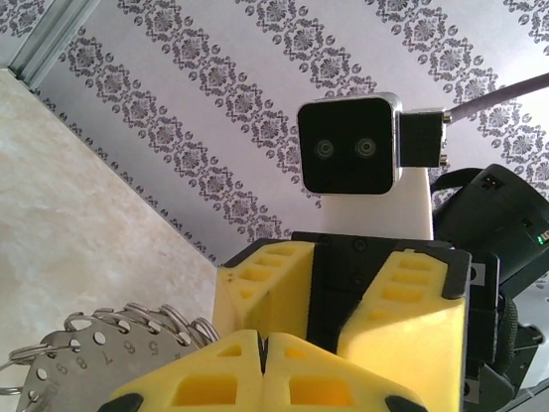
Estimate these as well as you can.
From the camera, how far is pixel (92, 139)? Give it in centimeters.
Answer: roughly 66.9 centimeters
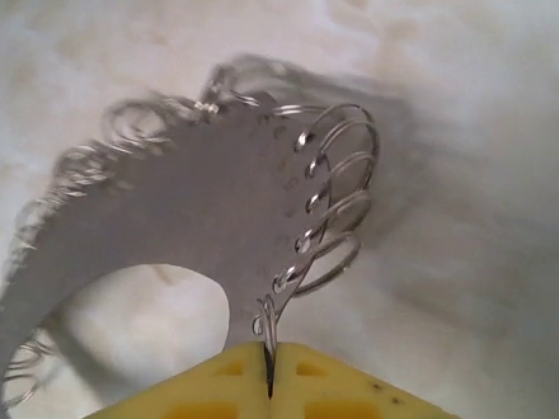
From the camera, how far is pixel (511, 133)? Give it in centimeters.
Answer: roughly 11.7 centimeters
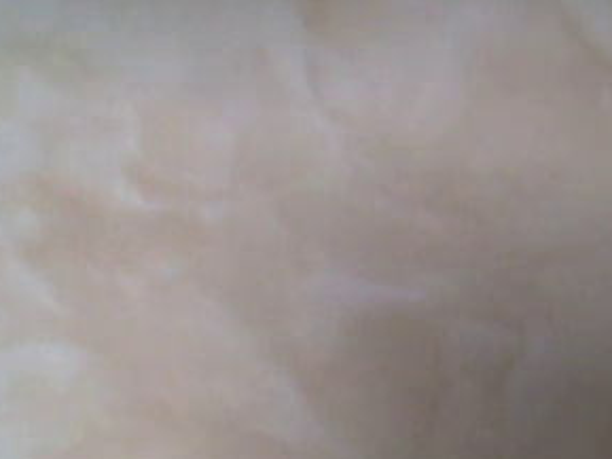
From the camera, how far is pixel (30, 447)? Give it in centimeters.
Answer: roughly 14.8 centimeters
